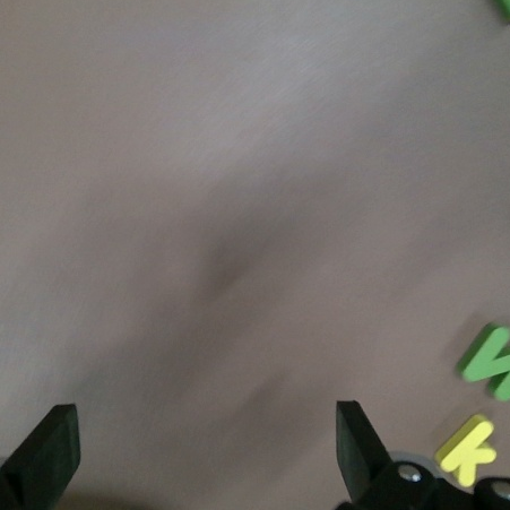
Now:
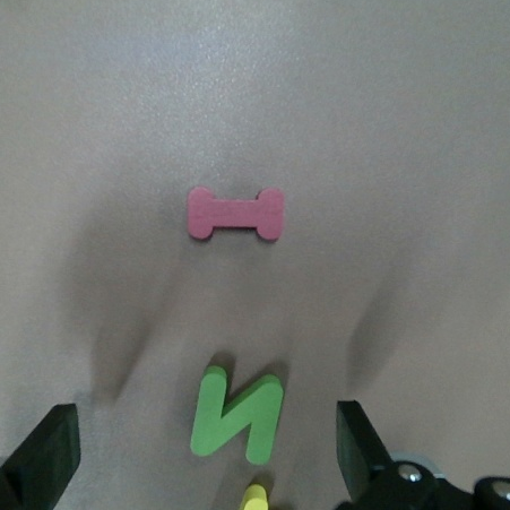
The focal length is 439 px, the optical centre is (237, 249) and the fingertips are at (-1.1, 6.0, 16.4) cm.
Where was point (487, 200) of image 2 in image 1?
out of view
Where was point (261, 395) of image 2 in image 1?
out of view
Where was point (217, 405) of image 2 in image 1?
[494, 350]
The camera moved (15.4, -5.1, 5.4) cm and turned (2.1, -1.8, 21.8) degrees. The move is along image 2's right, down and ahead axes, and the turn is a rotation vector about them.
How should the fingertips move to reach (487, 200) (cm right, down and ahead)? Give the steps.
Match in image 1: out of view, so can't triangulate
Estimated depth ≈ 15.9 cm
Right of the camera = (x - centre x) * depth / focal length = (487 - 237) * 15.9 / 439 = 9.1 cm
Down from the camera = (y - centre y) * depth / focal length = (200 - 249) * 15.9 / 439 = -1.8 cm
Offset = (right, down, depth) - fingertips = (9.1, -1.8, 15.9) - (-1.1, 6.0, 16.4) = (10.2, -7.8, -0.5) cm
Would the fingertips close on that exact spot? no
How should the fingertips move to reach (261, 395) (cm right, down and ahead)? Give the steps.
Match in image 1: out of view, so can't triangulate
Estimated depth ≈ 15.7 cm
Right of the camera = (x - centre x) * depth / focal length = (261 - 237) * 15.7 / 439 = 0.9 cm
Down from the camera = (y - centre y) * depth / focal length = (395 - 249) * 15.7 / 439 = 5.2 cm
Offset = (right, down, depth) - fingertips = (0.9, 5.2, 15.7) - (-1.1, 6.0, 16.4) = (2.0, -0.8, -0.7) cm
Would the fingertips close on that exact spot? yes
